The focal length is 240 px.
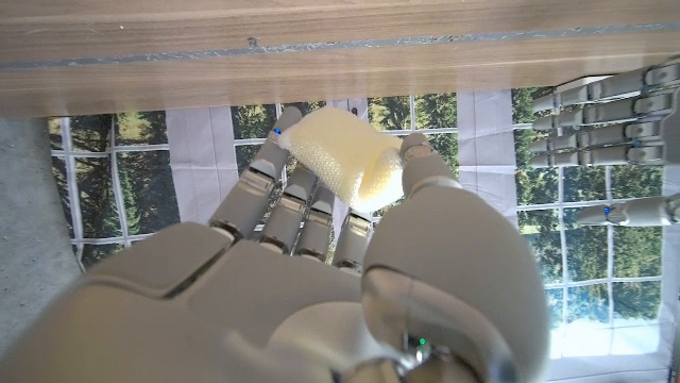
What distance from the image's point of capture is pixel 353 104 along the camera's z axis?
1.953 feet

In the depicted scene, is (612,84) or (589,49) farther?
(589,49)

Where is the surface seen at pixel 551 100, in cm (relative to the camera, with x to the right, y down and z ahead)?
(25.1, -11.1, 28.5)

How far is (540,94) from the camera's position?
625 millimetres

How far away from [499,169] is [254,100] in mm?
641

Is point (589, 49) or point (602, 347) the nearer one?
point (589, 49)

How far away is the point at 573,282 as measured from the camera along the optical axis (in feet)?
2.137

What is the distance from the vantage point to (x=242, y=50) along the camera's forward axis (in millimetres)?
322

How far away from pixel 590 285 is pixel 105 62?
113.2cm

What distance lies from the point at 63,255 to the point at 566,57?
3.942 feet

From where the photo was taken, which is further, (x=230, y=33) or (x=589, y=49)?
(x=589, y=49)

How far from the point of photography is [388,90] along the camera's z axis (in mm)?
550

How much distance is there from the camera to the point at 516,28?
12.56 inches

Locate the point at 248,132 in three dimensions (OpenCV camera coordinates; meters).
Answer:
(-0.242, -0.157, 0.595)

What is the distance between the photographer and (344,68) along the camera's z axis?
40.8 cm

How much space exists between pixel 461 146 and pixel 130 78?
69.8 centimetres

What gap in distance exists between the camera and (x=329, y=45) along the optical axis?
0.324m
